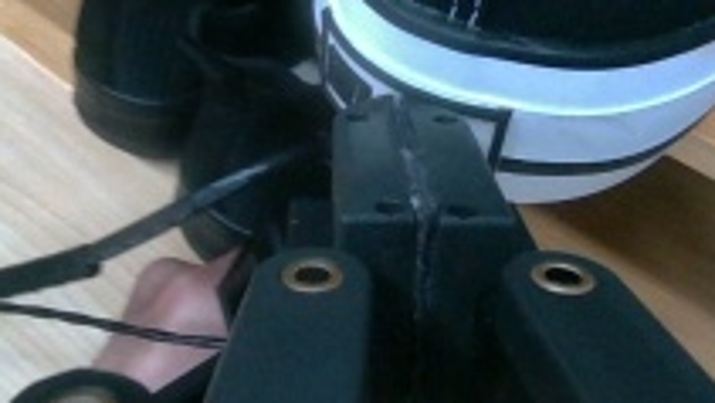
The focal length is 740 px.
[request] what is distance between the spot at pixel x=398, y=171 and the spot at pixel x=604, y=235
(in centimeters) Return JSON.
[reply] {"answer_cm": 27.3}
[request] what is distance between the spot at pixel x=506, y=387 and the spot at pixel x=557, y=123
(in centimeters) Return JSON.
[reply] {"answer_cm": 6.6}
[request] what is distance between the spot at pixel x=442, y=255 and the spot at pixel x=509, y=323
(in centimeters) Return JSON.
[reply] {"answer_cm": 1.1}
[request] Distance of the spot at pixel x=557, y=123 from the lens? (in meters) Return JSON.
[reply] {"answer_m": 0.133}
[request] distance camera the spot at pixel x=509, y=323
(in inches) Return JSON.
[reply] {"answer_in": 2.9}
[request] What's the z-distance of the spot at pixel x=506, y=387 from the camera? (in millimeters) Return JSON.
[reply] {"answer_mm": 79}
